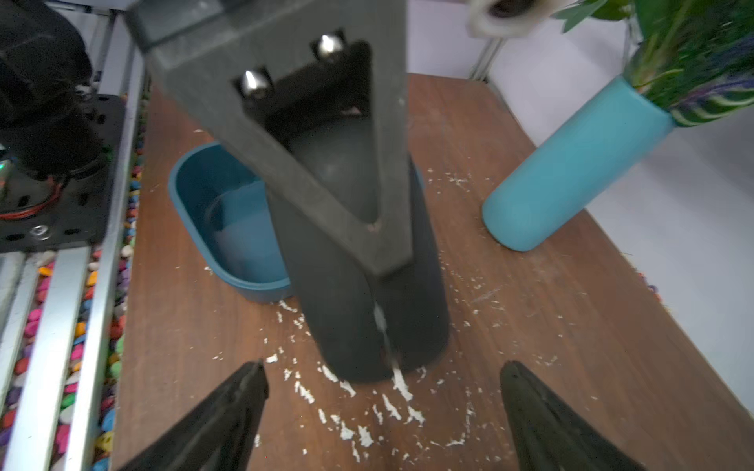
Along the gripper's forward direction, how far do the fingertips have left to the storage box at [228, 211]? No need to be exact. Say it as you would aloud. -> Two hundred thirteen millimetres
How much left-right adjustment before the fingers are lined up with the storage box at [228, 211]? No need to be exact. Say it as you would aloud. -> Left one hundred seventy-one millimetres
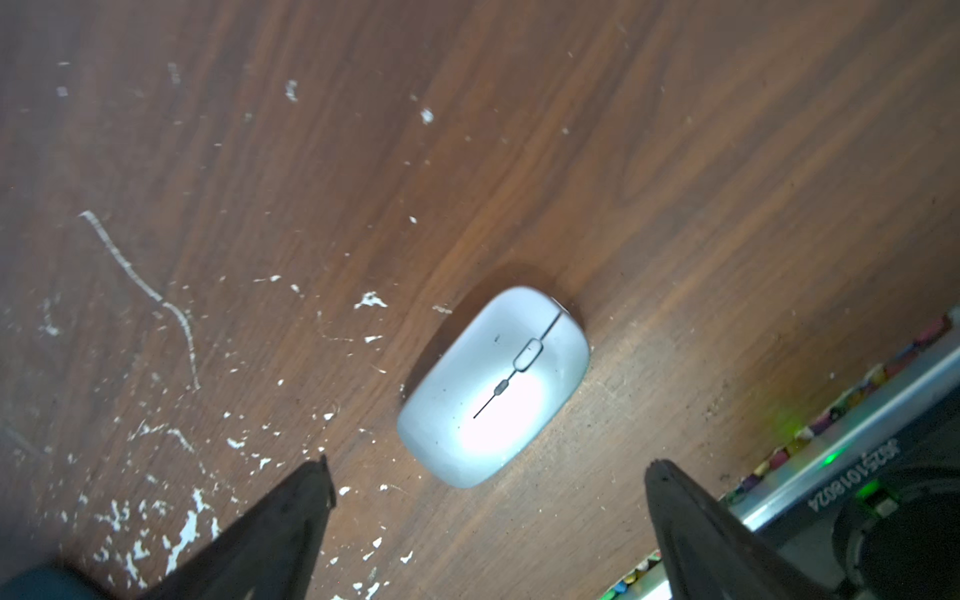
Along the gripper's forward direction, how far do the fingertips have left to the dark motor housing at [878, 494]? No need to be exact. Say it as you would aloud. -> Twenty-four millimetres
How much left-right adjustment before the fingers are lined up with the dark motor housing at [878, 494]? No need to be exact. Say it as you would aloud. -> Right one hundred fifty-six millimetres
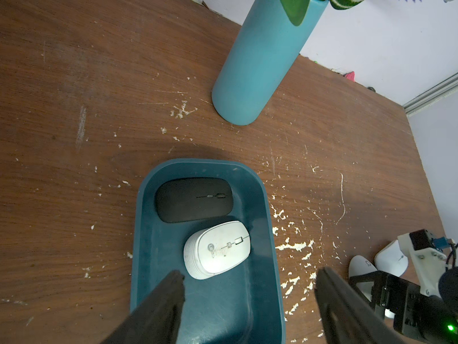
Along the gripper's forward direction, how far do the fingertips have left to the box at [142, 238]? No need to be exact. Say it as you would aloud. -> Ninety-four millimetres
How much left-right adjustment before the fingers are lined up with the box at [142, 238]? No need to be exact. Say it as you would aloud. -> Left one hundred thirteen millimetres
